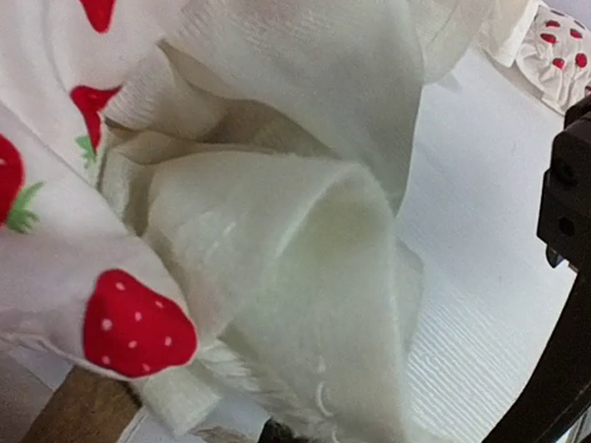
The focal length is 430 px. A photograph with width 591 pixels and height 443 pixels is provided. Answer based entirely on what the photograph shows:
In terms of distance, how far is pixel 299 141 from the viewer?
0.081m

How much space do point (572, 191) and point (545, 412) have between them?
5.6cm

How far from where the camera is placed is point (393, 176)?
3.55 inches

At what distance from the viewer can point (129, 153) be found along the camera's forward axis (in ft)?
0.254

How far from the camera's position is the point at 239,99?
0.261ft

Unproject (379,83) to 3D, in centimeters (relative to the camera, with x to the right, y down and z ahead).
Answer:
(1.7, -2.8, 8.3)

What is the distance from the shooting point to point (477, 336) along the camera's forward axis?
23.0 centimetres

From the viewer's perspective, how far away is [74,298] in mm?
51

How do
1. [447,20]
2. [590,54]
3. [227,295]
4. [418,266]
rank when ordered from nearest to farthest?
1. [227,295]
2. [447,20]
3. [418,266]
4. [590,54]

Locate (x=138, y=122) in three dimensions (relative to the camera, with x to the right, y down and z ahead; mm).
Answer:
(-30, -19, 76)

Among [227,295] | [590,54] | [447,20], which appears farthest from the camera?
[590,54]

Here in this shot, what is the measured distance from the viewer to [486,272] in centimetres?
25.2

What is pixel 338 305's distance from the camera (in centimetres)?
6.3

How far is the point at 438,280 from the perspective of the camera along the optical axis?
23.8cm

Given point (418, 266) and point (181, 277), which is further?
point (418, 266)

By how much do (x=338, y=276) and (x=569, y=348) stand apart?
4.5 centimetres

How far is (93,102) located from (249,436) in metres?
0.156

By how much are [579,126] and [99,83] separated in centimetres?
10.2

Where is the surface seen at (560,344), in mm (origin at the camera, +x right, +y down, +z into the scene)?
(48, 22, 65)

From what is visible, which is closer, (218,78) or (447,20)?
(218,78)

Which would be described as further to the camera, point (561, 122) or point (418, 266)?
point (561, 122)

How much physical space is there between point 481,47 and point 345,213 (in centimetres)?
38.6

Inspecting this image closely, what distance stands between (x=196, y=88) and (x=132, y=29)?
0.055 feet
